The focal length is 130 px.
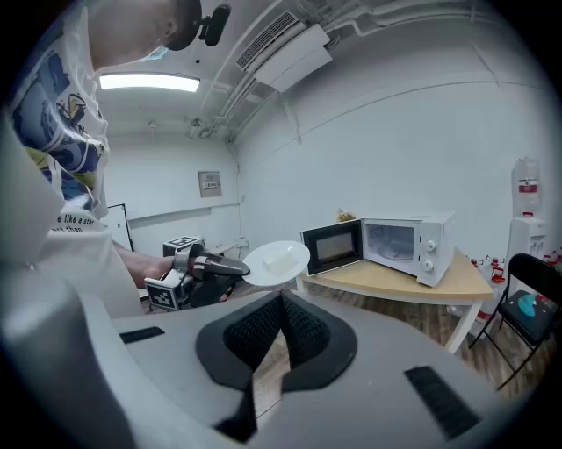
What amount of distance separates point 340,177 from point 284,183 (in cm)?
84.2

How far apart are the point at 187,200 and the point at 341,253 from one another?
8.525 ft

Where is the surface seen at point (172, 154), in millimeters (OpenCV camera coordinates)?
(-2052, -1305, 1912)

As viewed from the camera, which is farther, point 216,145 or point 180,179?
point 216,145

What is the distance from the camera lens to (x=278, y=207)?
2.049 metres

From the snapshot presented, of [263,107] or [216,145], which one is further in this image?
[216,145]

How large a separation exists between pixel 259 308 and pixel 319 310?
0.127 feet

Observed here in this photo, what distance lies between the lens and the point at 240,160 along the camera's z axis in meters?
2.688

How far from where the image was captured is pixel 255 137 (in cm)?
222.6

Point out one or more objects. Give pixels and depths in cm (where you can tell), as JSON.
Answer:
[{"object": "water dispenser", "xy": [526, 220]}, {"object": "plate", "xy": [277, 260], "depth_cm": 26.1}, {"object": "microwave", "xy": [395, 246], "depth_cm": 62.4}]

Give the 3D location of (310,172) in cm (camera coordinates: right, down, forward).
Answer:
(36.5, -65.5, 159.7)

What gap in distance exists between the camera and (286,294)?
9.8 cm

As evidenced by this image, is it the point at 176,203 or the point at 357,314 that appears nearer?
the point at 357,314

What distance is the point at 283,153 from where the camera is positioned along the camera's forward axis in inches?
72.94

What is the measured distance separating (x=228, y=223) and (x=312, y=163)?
2.016m

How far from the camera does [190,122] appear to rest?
70.21 inches

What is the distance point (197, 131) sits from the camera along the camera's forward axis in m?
2.108

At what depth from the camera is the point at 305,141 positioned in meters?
1.576
